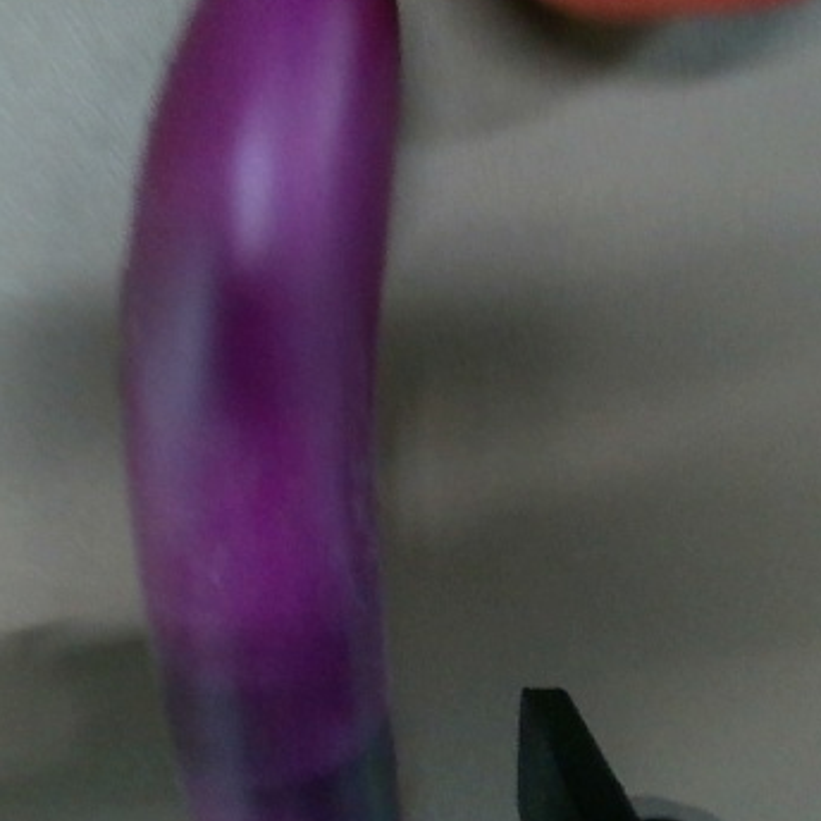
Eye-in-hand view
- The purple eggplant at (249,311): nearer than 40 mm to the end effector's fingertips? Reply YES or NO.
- NO
